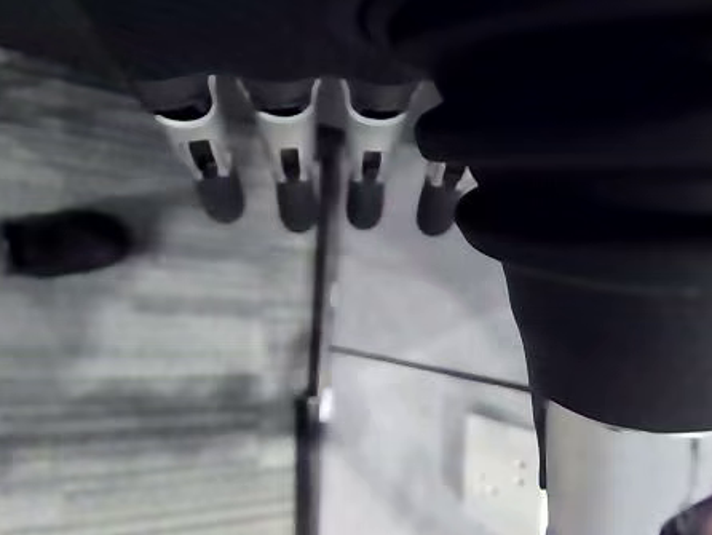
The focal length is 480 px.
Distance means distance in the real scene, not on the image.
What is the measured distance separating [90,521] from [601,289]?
2.385 feet

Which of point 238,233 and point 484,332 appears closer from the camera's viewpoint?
point 484,332

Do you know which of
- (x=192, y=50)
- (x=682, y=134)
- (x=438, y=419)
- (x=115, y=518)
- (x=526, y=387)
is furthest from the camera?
(x=115, y=518)

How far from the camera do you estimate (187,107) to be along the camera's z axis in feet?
0.373

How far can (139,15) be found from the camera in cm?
7.9

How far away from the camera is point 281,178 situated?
15.6 cm

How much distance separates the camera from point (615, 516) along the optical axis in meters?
0.084

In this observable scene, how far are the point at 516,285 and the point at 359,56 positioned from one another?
4.5 centimetres

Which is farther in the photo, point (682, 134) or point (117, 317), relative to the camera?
point (117, 317)

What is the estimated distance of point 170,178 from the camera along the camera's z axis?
0.643 meters

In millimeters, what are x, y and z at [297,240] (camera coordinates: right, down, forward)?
(-89, -40, 739)

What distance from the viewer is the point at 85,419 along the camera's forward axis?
1.926ft

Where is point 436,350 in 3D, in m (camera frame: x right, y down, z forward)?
(0.080, 0.083, 0.477)

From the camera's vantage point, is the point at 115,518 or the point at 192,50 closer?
the point at 192,50

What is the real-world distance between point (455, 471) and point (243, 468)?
38.4 cm

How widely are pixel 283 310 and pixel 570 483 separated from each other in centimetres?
65.6

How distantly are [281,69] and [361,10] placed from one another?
0.076ft

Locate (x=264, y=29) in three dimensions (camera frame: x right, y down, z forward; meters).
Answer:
(-0.014, -0.036, 0.079)

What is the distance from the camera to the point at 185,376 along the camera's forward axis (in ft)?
2.136

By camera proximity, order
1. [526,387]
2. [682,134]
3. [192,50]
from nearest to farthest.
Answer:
[682,134] → [192,50] → [526,387]

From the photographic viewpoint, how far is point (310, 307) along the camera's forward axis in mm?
747

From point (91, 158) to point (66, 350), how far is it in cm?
23.8

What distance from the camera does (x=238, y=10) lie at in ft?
0.248
